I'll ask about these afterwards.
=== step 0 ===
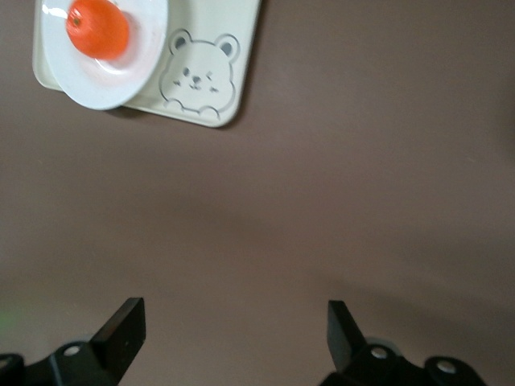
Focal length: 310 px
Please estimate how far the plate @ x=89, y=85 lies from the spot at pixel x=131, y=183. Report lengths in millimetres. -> around 160 millimetres
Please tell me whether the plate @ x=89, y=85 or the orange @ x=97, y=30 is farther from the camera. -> the plate
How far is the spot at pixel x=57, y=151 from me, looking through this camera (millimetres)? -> around 519 millimetres
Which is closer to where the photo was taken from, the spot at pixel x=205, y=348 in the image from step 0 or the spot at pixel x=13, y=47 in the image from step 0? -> the spot at pixel x=205, y=348 in the image from step 0
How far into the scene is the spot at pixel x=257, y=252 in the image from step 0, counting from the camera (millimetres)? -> around 392 millimetres
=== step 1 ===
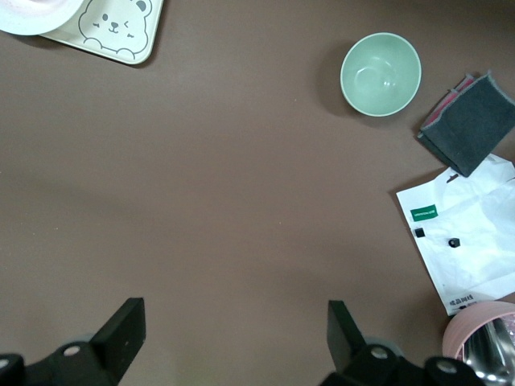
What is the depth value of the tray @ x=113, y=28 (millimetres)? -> around 507 millimetres
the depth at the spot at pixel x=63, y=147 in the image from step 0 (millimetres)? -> around 512 millimetres
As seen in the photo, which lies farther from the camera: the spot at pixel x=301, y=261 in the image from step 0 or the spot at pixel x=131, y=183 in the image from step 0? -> the spot at pixel x=131, y=183 in the image from step 0
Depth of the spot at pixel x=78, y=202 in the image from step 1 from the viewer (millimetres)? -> around 560 millimetres
